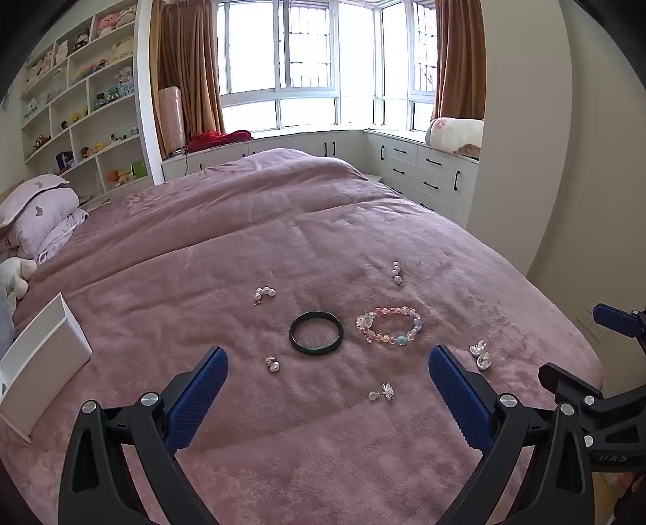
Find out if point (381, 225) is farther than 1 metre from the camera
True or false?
false
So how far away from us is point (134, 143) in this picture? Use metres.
I'd say 1.024 metres.
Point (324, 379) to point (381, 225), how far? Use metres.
About 0.378 metres.
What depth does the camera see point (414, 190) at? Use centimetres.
I'd say 166.3 centimetres.
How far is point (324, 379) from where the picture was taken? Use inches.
Depth: 10.7 inches.
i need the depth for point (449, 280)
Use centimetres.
I'd say 37.9 centimetres.
